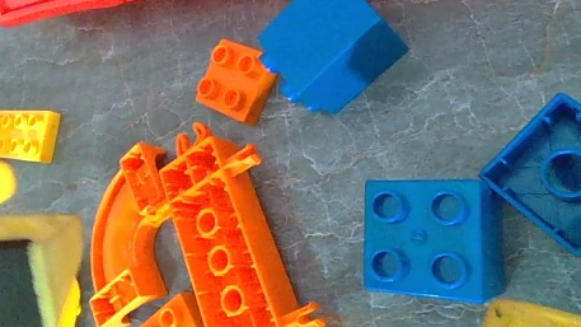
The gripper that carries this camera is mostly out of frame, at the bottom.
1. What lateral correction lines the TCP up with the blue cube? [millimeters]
right by 35 mm
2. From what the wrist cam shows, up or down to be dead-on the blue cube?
up
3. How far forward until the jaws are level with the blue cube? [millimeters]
100 mm
